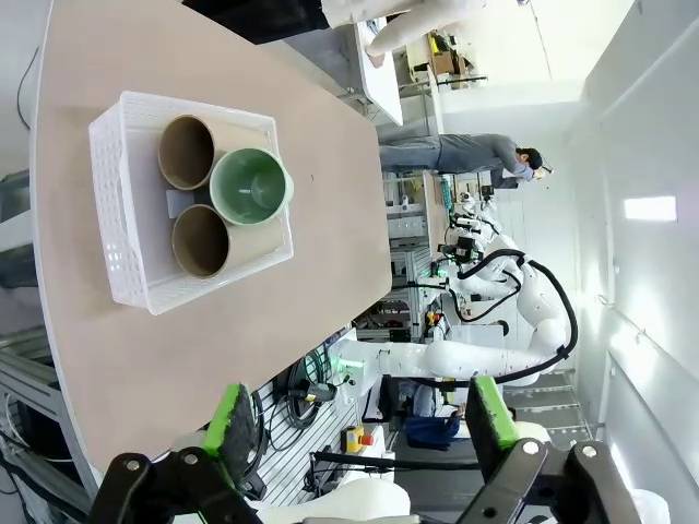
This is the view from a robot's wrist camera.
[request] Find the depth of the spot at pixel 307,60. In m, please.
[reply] 3.21
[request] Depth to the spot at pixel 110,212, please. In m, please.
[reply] 0.34
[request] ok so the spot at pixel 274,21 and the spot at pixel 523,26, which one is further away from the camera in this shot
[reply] spot at pixel 523,26
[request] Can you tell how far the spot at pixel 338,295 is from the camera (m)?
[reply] 0.91
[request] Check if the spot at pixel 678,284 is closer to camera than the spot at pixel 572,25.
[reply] Yes.
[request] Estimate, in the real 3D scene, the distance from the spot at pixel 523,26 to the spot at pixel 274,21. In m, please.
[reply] 3.56
